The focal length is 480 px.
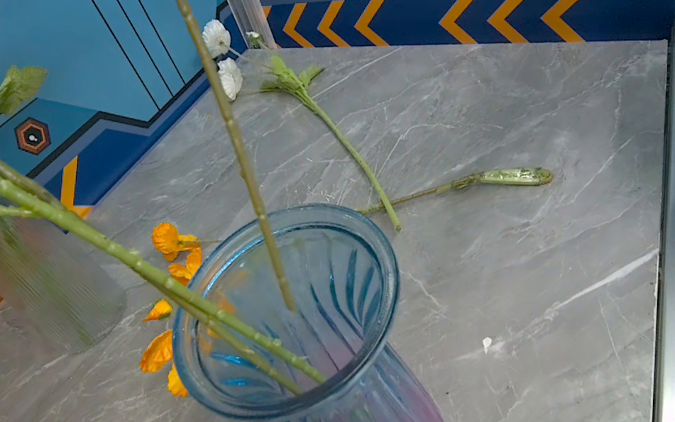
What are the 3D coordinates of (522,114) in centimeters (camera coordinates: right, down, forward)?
(23.2, -11.3, 58.3)

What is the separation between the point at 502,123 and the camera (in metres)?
0.58

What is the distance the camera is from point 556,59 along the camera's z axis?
639 millimetres

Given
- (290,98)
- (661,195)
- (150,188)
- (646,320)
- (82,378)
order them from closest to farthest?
(646,320)
(661,195)
(82,378)
(150,188)
(290,98)

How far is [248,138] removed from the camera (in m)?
0.72

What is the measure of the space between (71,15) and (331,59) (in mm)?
386

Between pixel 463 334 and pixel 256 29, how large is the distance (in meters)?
0.77

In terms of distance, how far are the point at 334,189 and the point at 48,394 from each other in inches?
14.30

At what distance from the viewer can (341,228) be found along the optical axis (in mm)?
231

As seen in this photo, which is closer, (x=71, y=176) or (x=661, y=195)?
(x=661, y=195)

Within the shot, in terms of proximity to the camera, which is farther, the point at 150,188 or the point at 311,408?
the point at 150,188

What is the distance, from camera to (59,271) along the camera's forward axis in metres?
0.51

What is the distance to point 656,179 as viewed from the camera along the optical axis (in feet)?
1.51

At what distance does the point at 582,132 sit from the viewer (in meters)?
0.53

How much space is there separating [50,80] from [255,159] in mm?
300

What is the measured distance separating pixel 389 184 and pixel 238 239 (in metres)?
0.35

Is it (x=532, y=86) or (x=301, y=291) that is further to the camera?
(x=532, y=86)

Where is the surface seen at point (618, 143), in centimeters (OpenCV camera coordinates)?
(30.9, -6.9, 50.6)

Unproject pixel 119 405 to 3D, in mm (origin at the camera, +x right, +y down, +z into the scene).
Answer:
(-206, 174, 469)

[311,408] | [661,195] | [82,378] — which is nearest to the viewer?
[311,408]

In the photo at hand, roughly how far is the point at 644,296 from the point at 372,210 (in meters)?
0.27

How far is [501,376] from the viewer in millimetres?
376

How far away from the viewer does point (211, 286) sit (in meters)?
0.23
